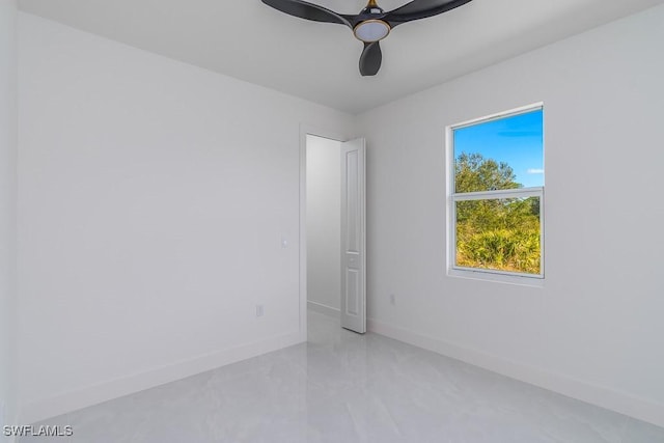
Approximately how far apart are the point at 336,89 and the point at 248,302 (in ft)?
7.58

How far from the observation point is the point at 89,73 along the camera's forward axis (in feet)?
8.24

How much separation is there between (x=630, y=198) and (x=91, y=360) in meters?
3.90

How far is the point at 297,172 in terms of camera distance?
378 cm

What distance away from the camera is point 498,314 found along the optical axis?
300 cm

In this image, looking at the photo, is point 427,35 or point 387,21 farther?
point 427,35

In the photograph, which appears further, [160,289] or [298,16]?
[160,289]

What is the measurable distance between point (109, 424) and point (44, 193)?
157cm

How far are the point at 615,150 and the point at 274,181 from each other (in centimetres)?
282

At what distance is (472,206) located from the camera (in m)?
3.30

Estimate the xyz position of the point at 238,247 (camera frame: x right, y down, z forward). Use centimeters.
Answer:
(-90, 25, 331)

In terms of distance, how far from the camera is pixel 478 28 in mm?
2455

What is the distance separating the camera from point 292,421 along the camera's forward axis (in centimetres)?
223

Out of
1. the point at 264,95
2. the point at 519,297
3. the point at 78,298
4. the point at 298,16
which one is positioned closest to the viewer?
the point at 298,16

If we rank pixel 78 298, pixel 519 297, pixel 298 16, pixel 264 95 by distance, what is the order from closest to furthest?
pixel 298 16 < pixel 78 298 < pixel 519 297 < pixel 264 95

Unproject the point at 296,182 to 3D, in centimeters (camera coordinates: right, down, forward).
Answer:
(-39, -43, 378)

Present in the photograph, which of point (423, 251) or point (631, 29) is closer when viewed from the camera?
point (631, 29)

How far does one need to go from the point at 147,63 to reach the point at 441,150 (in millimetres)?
2711

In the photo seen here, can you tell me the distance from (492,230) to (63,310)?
3446 mm

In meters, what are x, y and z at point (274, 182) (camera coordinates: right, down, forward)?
(-0.60, -0.41, 3.60)

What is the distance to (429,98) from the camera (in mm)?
3557

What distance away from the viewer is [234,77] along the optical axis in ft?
10.8

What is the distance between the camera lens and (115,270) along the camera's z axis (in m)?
2.60
